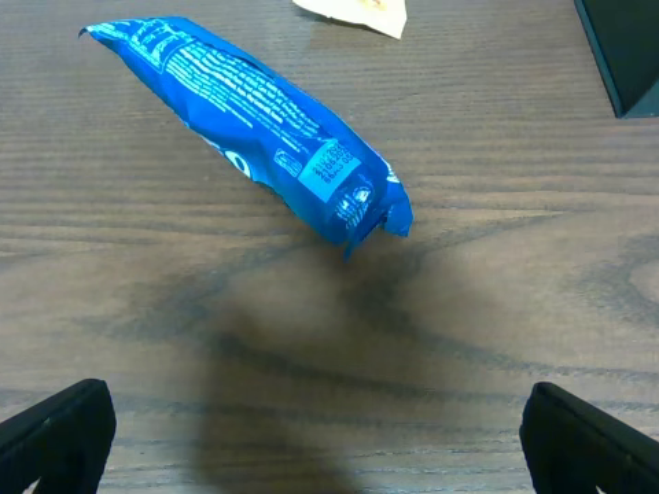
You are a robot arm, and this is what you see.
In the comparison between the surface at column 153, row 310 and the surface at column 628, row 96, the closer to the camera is the surface at column 153, row 310.
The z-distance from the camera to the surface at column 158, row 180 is 9 in.
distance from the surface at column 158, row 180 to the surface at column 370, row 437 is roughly 6 in
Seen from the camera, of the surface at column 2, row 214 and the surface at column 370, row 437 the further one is the surface at column 2, row 214.
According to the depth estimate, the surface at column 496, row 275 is 8 in from the camera.
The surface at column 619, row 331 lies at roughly 8 in from the camera.
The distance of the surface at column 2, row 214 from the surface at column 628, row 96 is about 13 in.
